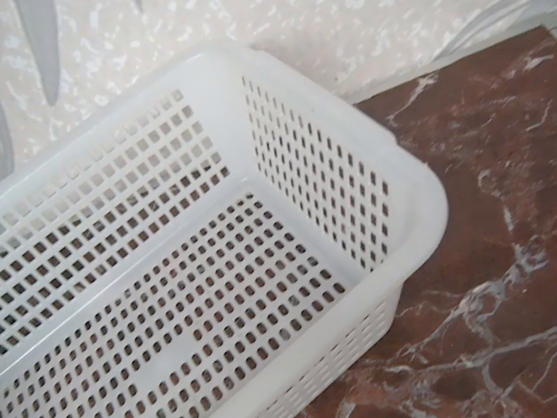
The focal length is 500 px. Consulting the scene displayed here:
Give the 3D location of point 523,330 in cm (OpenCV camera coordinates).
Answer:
(14.6, 6.8, 28.5)

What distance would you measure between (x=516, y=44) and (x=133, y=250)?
36.4 centimetres

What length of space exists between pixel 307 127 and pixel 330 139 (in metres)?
0.023

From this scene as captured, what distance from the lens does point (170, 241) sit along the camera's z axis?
0.427 m

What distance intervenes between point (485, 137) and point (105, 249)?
311 millimetres

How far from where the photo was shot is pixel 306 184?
36.1 cm

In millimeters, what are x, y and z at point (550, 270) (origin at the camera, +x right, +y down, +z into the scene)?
(171, 36, 303)

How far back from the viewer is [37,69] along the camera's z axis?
1.495ft

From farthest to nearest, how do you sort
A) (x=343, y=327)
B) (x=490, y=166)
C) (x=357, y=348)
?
(x=490, y=166) > (x=357, y=348) > (x=343, y=327)

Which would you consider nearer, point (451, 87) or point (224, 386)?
point (224, 386)

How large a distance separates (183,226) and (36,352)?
0.147 meters

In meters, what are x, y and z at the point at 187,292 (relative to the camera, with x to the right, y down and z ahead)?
(-0.069, 0.062, 0.389)

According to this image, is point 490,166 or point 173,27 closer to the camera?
point 490,166

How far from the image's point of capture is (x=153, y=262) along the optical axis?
0.421m

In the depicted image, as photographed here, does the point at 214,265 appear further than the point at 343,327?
Yes

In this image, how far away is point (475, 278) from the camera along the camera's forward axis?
12.51 inches

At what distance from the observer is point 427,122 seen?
422mm

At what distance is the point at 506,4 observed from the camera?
477mm

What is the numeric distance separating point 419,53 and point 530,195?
0.673 ft

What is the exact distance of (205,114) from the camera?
0.415 meters

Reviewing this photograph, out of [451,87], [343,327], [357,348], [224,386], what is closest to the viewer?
[343,327]

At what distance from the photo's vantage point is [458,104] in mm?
421

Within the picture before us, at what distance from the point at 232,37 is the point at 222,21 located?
1.4 cm
